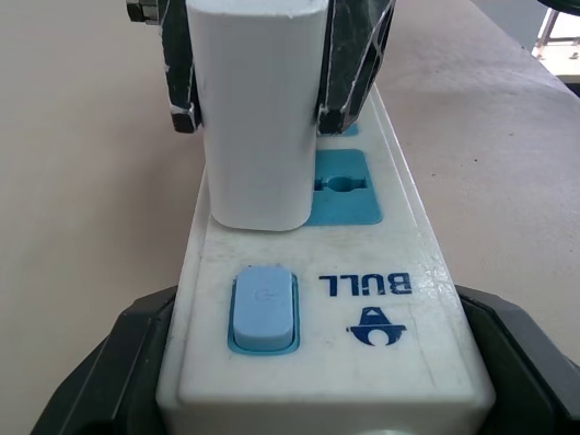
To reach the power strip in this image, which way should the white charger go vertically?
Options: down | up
down
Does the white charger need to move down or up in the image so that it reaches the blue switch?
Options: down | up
down
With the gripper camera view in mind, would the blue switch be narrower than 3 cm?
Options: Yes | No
Yes
